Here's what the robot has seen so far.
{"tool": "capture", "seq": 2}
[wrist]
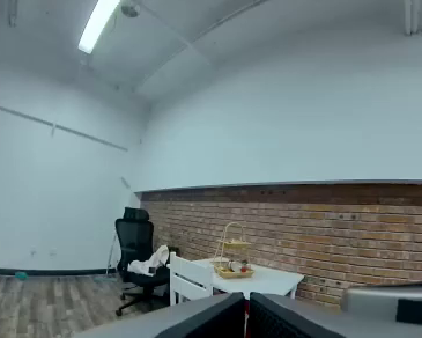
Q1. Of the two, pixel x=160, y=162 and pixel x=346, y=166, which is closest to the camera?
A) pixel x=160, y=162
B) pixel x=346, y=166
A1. B) pixel x=346, y=166

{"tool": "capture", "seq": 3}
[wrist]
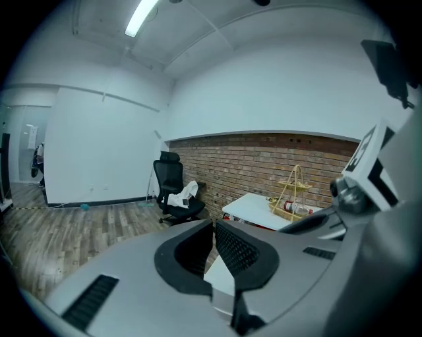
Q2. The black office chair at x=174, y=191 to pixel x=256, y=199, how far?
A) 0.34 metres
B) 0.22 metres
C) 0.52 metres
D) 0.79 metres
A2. D) 0.79 metres

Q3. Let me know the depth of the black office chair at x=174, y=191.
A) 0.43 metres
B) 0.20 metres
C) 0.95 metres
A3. C) 0.95 metres

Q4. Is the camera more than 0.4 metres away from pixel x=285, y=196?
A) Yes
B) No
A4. A) Yes

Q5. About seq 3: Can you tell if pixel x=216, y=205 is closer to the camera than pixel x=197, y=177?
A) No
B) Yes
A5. B) Yes

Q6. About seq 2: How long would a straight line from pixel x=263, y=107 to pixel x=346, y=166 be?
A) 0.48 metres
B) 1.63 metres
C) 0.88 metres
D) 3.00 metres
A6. C) 0.88 metres

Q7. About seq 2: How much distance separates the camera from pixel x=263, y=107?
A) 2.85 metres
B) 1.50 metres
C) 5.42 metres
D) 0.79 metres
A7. B) 1.50 metres

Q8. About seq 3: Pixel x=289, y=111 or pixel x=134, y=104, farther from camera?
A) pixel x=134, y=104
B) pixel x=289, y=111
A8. A) pixel x=134, y=104

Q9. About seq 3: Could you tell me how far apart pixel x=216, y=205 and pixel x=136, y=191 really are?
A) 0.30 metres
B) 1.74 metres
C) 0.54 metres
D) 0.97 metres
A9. B) 1.74 metres

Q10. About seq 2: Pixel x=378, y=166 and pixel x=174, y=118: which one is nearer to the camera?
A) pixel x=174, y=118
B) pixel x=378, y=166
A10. B) pixel x=378, y=166

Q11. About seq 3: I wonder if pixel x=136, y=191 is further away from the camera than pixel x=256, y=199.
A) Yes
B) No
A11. A) Yes

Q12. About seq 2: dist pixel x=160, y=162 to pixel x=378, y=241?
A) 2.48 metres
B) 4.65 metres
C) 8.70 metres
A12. A) 2.48 metres

